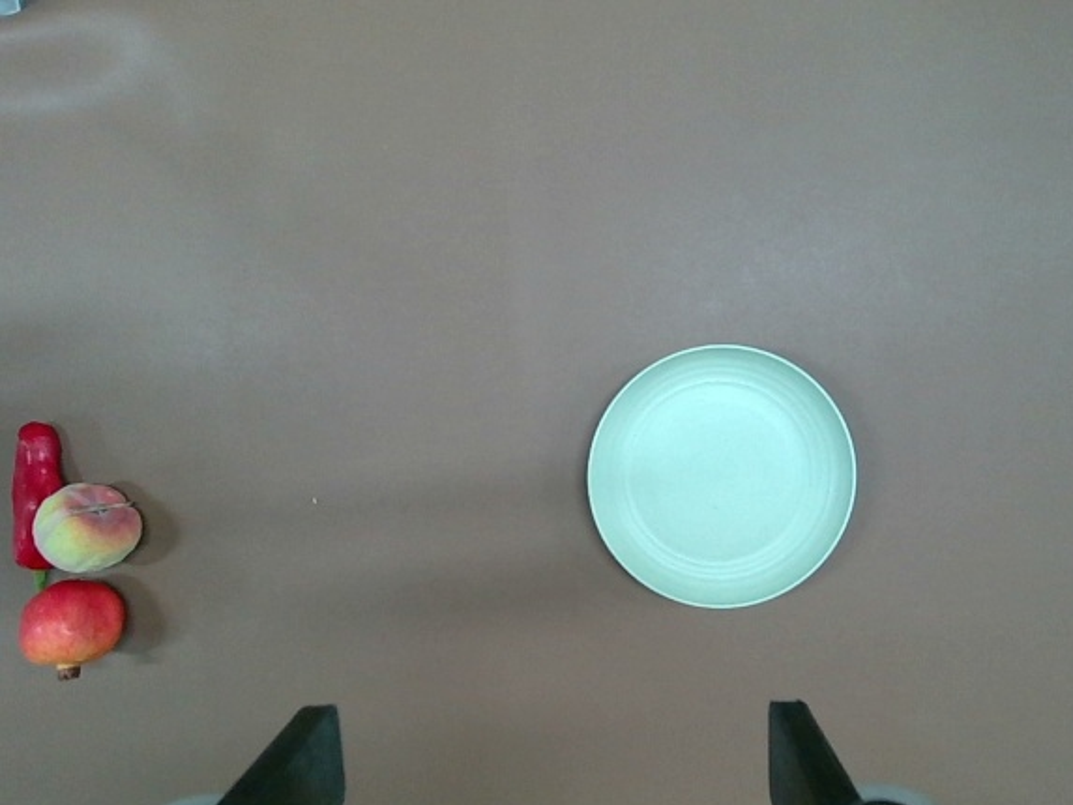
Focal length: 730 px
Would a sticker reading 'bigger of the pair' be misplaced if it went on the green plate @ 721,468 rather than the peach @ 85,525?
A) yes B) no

B

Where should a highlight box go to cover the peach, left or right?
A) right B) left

B

